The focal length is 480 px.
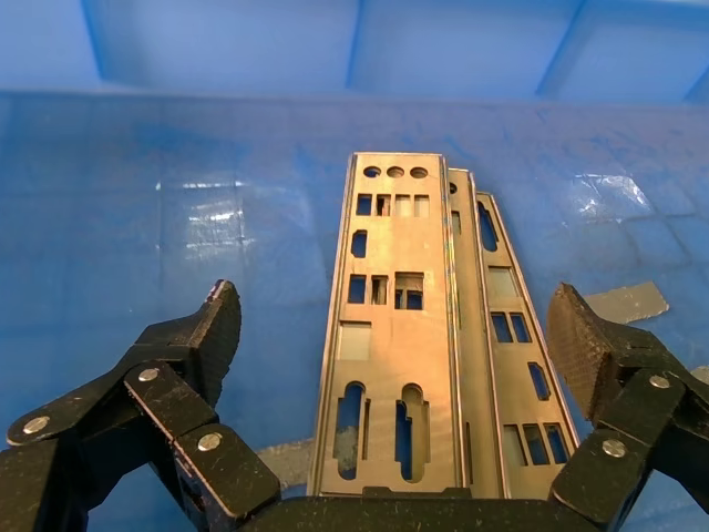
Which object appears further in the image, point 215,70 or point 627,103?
point 627,103

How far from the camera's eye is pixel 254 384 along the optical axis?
21.5 cm

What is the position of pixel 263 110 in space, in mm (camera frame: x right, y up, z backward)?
(-62, 105, -329)

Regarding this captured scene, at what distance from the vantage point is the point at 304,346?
230mm

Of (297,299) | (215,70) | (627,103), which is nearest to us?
(297,299)

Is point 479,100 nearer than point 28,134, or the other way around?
point 28,134

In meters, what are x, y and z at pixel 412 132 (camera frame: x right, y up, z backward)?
(0.042, 0.096, -0.346)

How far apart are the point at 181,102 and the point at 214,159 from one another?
0.056 meters

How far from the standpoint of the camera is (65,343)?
0.213m

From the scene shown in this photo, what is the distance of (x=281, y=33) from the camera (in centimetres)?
30.9

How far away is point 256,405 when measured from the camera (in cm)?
20.9

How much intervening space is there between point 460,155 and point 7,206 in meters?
0.273

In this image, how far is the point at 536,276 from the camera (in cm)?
28.2

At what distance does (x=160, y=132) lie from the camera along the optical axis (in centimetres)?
30.1

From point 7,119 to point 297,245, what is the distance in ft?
0.623

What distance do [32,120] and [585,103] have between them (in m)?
0.407

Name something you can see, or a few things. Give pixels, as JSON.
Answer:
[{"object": "plates", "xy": [402, 334]}]

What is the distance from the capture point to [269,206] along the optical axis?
0.924ft
